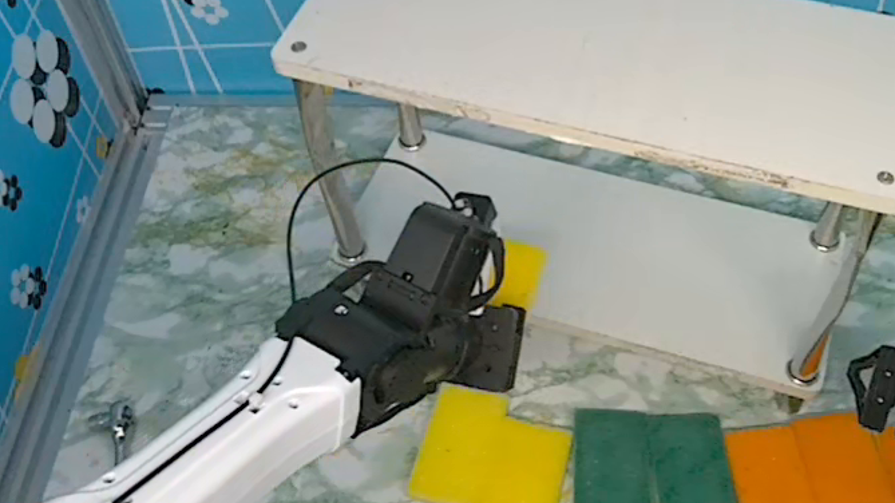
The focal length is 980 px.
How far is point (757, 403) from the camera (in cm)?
97.0
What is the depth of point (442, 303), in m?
0.67
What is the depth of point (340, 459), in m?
0.94
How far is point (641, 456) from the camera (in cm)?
91.3
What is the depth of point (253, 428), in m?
0.52
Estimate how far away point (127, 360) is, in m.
1.02
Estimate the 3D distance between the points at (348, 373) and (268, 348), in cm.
4.9
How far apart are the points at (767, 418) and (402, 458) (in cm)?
35.6
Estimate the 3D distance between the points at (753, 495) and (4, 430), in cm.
75.1
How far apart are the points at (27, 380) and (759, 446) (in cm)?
76.0
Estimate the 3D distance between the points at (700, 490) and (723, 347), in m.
0.13
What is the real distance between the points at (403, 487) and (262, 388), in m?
0.41
